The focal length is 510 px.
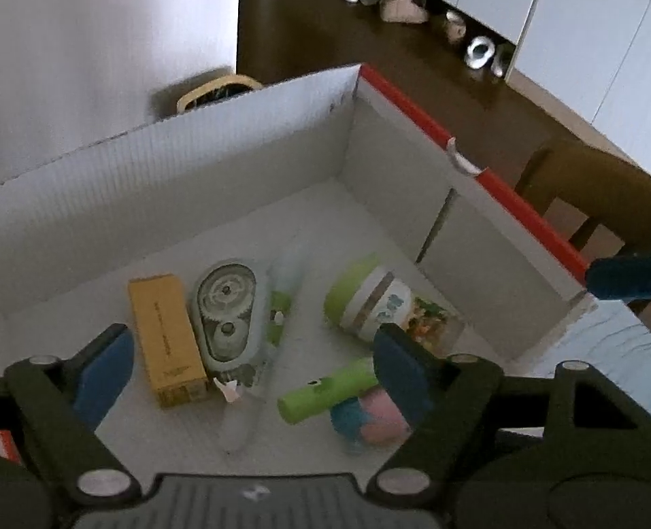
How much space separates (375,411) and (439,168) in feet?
0.475

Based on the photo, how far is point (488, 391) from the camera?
0.287 feet

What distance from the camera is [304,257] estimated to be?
1.124ft

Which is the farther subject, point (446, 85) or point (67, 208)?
point (446, 85)

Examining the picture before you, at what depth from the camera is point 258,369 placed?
0.272 metres

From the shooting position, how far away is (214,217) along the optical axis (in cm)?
33.6

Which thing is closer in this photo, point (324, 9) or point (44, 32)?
point (44, 32)

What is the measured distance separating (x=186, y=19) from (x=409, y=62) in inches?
43.58

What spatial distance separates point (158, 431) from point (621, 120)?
1854mm

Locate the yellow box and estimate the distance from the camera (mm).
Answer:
(165,336), 260 mm

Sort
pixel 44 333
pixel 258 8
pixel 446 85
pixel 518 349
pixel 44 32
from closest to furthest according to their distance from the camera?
pixel 44 333
pixel 518 349
pixel 44 32
pixel 446 85
pixel 258 8

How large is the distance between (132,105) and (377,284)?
1017 millimetres

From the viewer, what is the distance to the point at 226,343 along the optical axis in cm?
27.3

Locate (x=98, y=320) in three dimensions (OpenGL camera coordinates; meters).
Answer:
(-0.138, -0.037, -0.290)

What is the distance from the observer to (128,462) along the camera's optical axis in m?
0.245

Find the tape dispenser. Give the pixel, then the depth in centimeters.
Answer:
(226, 309), 28.5 centimeters

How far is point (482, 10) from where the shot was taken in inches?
70.28

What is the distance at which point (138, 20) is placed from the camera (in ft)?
3.072

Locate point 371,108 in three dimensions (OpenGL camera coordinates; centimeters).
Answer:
(3.1, 10.1, -32.3)
